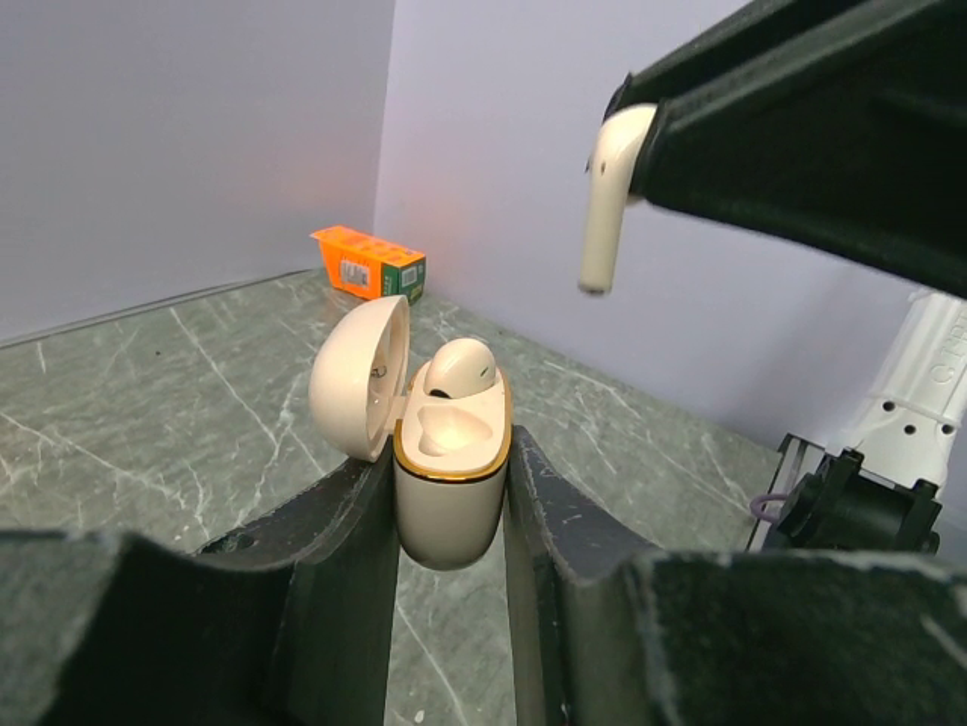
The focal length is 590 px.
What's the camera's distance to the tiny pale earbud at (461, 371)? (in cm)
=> That's 12.9 cm.
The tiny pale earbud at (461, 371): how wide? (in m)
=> 0.015 m, roughly.
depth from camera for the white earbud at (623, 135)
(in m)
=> Around 0.095 m.
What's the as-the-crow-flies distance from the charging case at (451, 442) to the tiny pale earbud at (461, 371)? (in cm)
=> roughly 2.1 cm
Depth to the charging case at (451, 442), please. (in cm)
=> That's 11.4 cm.
